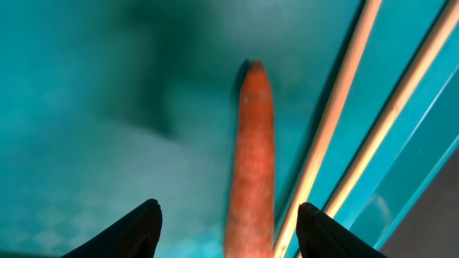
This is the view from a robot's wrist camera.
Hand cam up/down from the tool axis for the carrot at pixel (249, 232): Down
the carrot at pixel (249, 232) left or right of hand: Right
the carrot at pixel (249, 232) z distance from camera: 12.1 centimetres
